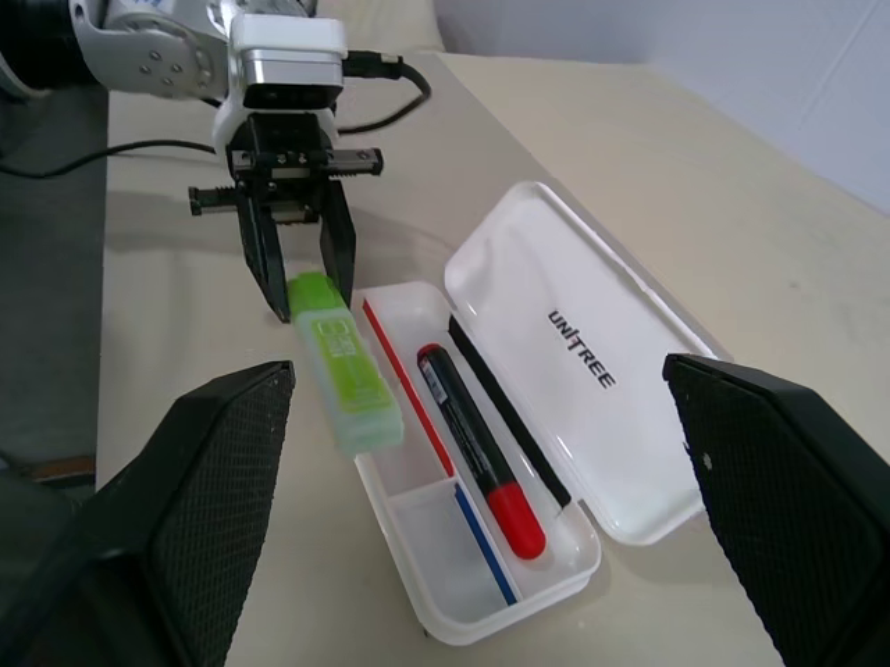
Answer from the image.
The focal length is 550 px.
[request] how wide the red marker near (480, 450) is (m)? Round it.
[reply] 0.02 m
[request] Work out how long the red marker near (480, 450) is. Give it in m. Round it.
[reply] 0.13 m
